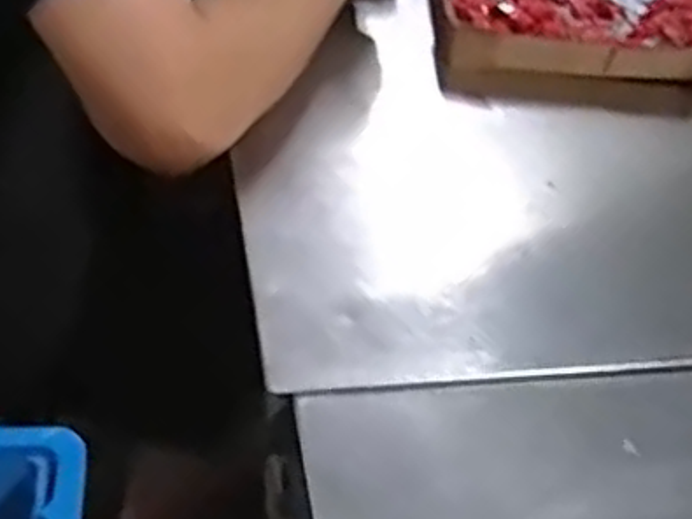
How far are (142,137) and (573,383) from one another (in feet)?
0.939

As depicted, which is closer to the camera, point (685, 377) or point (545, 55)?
point (685, 377)

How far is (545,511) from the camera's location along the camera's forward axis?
1.672 ft

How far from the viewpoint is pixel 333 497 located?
1.656ft

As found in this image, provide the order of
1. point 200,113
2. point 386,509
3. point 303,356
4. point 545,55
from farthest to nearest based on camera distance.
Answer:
1. point 545,55
2. point 200,113
3. point 303,356
4. point 386,509

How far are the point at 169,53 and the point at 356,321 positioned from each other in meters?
0.193

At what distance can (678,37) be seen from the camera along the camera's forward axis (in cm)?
83.0

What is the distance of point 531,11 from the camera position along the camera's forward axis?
81.8 centimetres

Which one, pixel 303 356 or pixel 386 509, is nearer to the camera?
pixel 386 509

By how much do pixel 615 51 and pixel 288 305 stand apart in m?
0.364

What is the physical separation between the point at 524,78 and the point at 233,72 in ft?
0.802

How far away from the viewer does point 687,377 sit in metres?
0.574

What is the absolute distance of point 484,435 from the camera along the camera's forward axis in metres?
0.539

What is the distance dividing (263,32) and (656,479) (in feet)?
1.132

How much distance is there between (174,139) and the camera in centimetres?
62.7

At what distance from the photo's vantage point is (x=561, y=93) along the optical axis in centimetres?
78.2

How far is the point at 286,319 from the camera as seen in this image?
58.0 centimetres

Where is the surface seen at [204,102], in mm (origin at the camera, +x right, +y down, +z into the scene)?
(-87, -96, 630)

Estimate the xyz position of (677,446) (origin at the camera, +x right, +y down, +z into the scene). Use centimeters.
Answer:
(16.6, 9.4, 53.7)

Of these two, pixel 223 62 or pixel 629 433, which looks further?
pixel 223 62

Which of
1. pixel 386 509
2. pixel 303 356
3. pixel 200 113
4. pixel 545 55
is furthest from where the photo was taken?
pixel 545 55

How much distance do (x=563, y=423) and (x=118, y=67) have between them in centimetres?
31.7

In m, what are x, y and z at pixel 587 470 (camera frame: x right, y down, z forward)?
(0.119, 0.104, 0.527)
